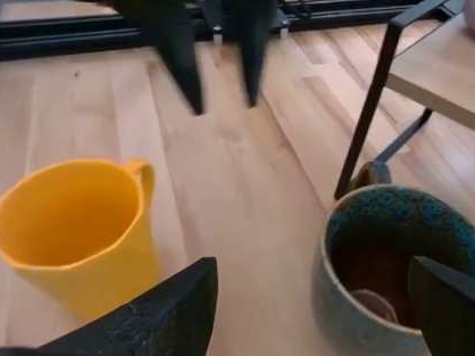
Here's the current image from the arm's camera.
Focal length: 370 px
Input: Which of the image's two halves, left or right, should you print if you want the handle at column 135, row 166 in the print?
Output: left
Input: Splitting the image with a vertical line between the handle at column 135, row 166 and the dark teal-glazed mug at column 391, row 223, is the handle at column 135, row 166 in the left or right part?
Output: left
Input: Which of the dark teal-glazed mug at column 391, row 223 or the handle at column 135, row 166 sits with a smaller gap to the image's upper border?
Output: the handle
